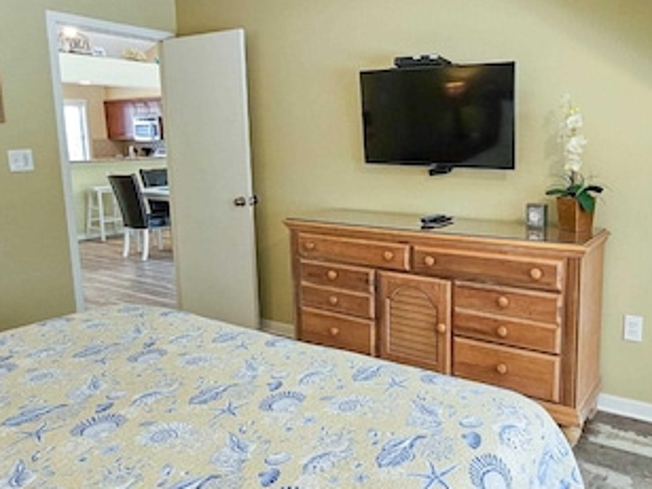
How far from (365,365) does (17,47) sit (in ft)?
9.09

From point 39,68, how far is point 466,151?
2.42 meters

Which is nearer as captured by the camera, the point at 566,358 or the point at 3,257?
the point at 566,358

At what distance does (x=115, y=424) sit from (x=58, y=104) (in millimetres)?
2585

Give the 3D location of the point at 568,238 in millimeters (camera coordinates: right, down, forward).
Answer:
(1018, -30, 2194)

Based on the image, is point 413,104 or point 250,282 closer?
point 413,104

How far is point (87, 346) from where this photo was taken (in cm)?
186

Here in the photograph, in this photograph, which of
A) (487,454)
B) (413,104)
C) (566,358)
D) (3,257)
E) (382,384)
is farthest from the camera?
(3,257)

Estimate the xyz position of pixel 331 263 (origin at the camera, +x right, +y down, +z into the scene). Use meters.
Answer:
(0.05, 0.08, 2.79)

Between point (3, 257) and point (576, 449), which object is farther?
point (3, 257)

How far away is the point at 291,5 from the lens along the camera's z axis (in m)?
3.26

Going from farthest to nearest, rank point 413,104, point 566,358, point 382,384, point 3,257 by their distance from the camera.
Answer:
1. point 3,257
2. point 413,104
3. point 566,358
4. point 382,384

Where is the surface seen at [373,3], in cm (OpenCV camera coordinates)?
(27, -131, 291)

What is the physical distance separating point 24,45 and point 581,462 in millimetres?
3455

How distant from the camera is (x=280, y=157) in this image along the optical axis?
3534mm

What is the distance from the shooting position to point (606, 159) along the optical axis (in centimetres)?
232

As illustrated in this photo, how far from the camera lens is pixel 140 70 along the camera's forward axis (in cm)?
794

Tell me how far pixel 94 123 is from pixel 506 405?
379 inches

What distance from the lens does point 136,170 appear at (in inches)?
285

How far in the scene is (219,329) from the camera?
195 cm

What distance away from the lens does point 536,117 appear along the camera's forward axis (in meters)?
2.47

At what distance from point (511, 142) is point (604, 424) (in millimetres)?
1331

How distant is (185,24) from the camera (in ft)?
12.7
